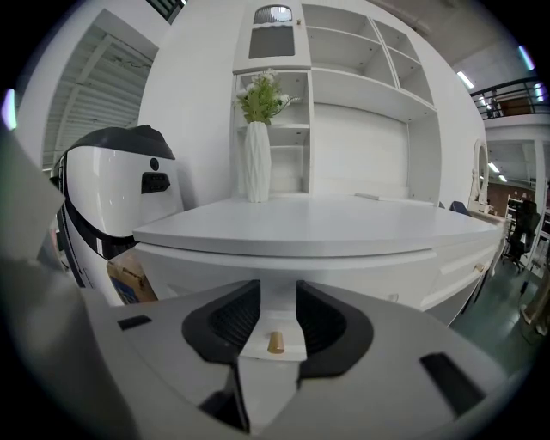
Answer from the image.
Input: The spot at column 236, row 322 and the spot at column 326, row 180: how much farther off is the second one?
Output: Approximately 23.2 inches
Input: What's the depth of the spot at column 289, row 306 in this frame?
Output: Approximately 4.5 inches
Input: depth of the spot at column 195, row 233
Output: Approximately 4.8 inches
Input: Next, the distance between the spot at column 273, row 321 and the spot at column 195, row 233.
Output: Approximately 5.1 inches
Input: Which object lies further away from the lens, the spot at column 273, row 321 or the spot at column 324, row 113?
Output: The spot at column 324, row 113
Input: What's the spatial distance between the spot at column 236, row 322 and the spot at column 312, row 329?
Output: Approximately 2.1 inches
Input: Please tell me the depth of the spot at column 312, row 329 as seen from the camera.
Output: Approximately 3.0 inches
